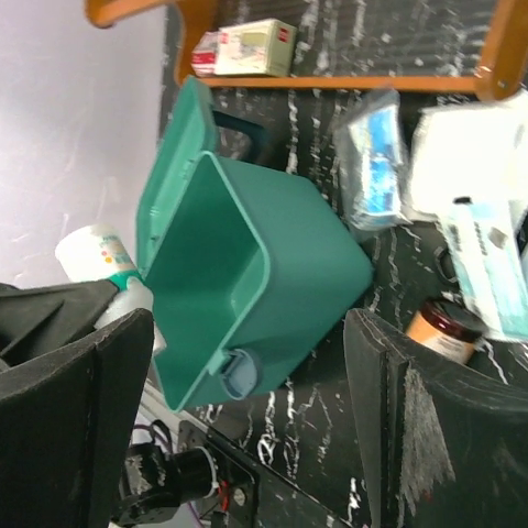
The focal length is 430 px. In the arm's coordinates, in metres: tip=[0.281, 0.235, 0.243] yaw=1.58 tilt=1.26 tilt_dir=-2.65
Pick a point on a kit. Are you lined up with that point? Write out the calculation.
Kit: pixel (271, 276)
Spot straight below the gripper: (518, 317)
Offset right in the image ≈ -0.120 m
Offset up in the image ≈ 0.029 m
Image right, in the arm's axes = (cos(yaw), sin(yaw)) = (cos(1.58), sin(1.58)) = (-0.009, 1.000)
Image up, in the arm's axes = (-sin(yaw), cos(yaw)) = (-1.000, -0.009)
Move = offset right * image right + offset up * image up = -0.120 * (-0.009, 1.000) + 0.029 * (-1.000, -0.009) = (-0.028, -0.120) m
New position = tip + move = (0.281, 0.235) + (-0.028, -0.120) = (0.253, 0.115) m
Length of the move = sqrt((-0.028)^2 + (-0.120)^2) = 0.123 m
Lined up (within 0.02 m)? 0.123 >= 0.02, so no
